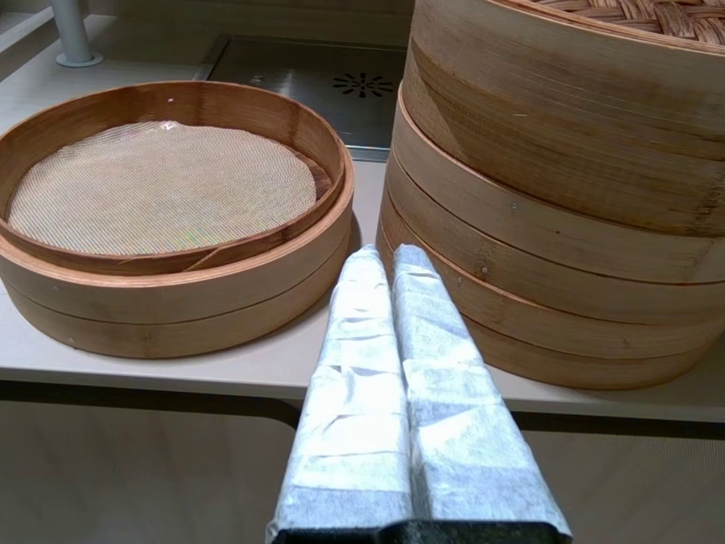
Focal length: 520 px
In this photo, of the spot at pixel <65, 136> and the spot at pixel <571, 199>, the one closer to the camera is the spot at pixel <571, 199>.
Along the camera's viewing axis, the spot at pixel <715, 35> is 21.3cm out.
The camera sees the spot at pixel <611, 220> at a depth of 24.9cm.
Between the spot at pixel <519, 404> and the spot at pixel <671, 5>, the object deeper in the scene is the spot at pixel <519, 404>.
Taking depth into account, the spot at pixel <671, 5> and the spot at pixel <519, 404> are 22.4cm apart.
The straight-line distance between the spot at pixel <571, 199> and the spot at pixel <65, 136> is 38.6cm.
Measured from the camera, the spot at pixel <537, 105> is 22.9cm away.
